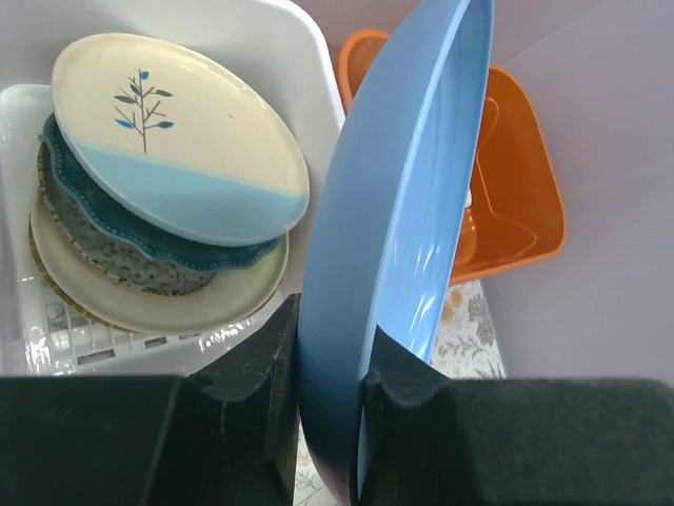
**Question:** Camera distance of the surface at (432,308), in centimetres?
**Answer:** 23.5 centimetres.

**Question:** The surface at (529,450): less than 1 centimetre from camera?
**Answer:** No.

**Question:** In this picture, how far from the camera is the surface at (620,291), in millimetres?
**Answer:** 596 millimetres.

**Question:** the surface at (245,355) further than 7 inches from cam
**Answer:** No.

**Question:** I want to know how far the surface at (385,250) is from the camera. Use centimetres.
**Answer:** 8.0 centimetres.

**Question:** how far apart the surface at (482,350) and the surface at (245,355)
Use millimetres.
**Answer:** 672 millimetres.

